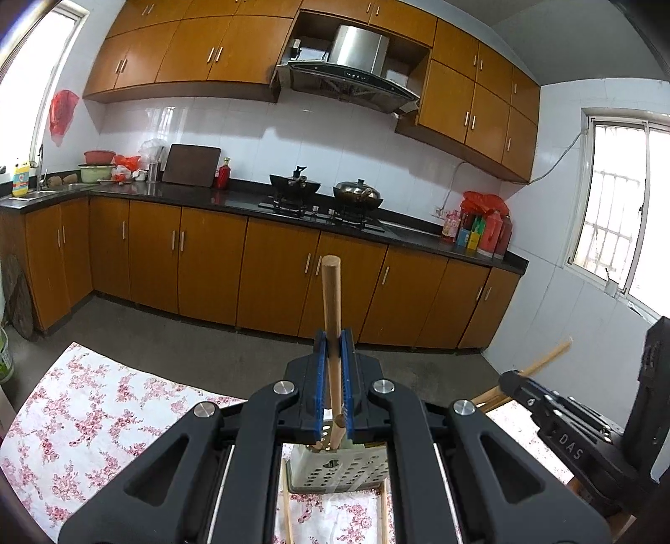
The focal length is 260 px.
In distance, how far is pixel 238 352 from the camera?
1.305 metres

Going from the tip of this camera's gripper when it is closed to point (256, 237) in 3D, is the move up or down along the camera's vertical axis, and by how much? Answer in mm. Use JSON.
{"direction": "up", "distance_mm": 211}

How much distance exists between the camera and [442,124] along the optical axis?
133.3cm

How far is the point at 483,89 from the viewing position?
124.6 cm

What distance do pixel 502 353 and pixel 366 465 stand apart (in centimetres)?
195.1

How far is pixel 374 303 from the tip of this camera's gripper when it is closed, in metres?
1.384

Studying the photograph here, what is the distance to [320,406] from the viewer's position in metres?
0.070

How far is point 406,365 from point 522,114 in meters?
2.101

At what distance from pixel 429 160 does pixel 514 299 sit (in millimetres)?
1252

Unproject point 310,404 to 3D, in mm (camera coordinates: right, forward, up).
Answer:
(-7, 71, -40)

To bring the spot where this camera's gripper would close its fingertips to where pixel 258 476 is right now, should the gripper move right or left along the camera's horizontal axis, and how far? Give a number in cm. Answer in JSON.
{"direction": "left", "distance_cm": 1.6}

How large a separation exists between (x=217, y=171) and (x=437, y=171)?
1631mm

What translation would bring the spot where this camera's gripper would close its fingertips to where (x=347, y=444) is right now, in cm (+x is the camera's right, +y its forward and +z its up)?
(1.2, 6.7, -12.2)

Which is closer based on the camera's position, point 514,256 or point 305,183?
point 305,183

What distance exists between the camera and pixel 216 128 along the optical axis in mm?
1486

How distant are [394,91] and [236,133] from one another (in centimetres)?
107.9

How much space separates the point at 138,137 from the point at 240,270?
1.475 m

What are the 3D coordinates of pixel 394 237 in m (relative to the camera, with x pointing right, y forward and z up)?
(0.337, 1.411, 0.196)

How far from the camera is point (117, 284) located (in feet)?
3.979

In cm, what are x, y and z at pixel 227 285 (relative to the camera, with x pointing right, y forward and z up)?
(-58.1, 132.5, -7.2)

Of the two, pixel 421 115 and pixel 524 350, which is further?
pixel 524 350

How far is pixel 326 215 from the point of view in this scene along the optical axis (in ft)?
4.626

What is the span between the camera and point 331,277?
0.099 m

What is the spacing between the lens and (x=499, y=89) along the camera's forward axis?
4.080ft

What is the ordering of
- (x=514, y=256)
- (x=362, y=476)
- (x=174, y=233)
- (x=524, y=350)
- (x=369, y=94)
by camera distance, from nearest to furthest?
(x=362, y=476)
(x=174, y=233)
(x=369, y=94)
(x=524, y=350)
(x=514, y=256)

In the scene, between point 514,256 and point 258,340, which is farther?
point 514,256

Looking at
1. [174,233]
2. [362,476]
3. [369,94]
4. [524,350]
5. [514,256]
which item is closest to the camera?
[362,476]
